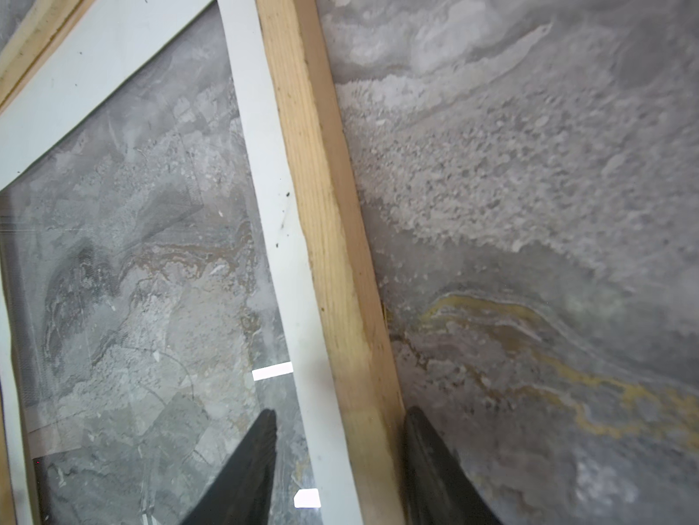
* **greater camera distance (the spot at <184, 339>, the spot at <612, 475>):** the spot at <184, 339>
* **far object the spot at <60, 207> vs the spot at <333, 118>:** the spot at <60, 207>
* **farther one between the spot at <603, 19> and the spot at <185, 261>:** the spot at <185, 261>
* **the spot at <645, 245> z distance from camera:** 8 cm
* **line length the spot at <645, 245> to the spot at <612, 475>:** 6 cm
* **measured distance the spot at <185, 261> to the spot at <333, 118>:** 10 cm
